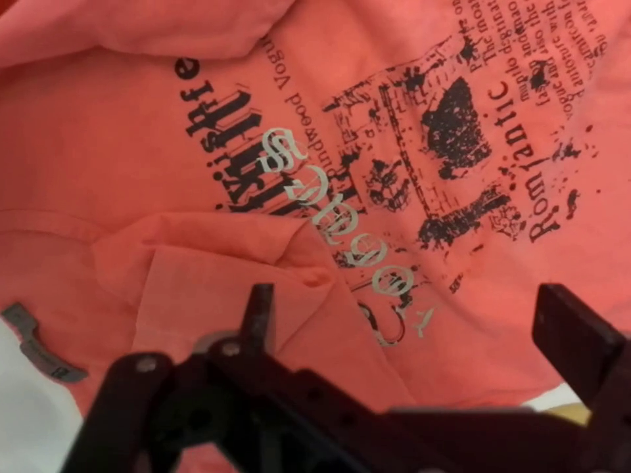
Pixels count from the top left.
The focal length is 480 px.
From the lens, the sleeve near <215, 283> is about 293mm away.
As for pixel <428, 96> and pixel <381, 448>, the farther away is pixel <428, 96>.
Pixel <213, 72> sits 255mm from the camera.
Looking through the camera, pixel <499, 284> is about 303mm away.
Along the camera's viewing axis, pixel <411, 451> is 75mm out.
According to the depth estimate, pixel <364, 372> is 322mm from the camera.
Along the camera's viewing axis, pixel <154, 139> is 264mm out.
